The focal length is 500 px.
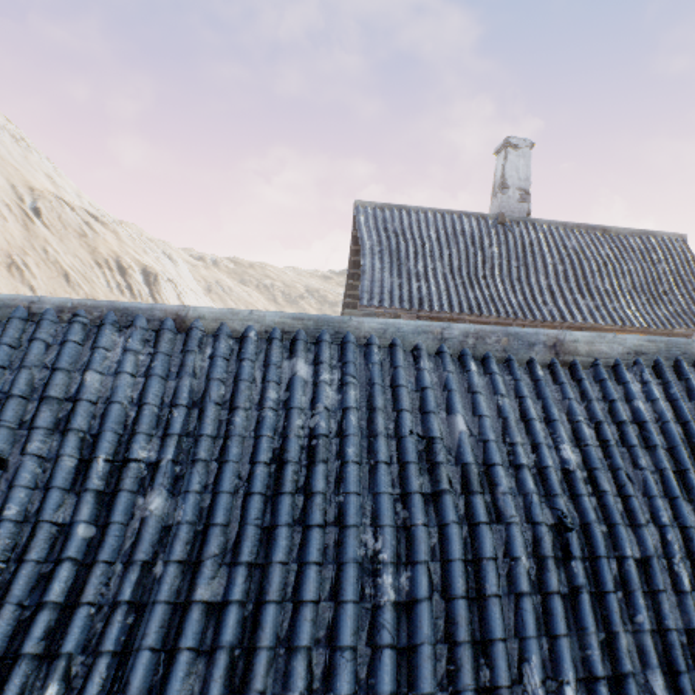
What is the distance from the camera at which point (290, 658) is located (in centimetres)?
255

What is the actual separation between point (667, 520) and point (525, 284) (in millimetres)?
10298

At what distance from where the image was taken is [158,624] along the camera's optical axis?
258 centimetres

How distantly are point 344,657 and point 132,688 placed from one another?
3.32 ft

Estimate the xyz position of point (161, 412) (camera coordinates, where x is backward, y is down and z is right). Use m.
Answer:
(-3.28, 0.42, -1.18)

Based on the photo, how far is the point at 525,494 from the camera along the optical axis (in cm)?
313

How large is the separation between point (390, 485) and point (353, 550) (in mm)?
462

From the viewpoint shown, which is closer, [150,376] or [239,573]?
[239,573]

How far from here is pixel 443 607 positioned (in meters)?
2.74

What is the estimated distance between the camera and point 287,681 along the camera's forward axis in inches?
98.3

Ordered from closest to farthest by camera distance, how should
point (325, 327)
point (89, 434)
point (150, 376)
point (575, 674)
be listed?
point (575, 674)
point (89, 434)
point (150, 376)
point (325, 327)

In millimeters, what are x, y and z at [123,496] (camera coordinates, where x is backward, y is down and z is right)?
(-2930, 854, -1272)

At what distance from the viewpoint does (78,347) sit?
3.47 metres

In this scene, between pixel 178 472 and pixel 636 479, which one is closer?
pixel 178 472

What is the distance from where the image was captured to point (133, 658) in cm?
249

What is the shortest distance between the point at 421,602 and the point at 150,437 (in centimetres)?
190

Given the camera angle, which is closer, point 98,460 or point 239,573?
point 239,573

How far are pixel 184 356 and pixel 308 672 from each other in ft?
6.83

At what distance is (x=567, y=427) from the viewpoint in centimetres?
352

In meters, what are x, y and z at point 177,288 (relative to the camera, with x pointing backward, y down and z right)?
(-70.84, -8.09, -23.29)

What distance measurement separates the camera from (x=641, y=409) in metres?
3.61

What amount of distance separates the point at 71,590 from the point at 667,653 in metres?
3.33

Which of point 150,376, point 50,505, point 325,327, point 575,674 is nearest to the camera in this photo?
point 575,674
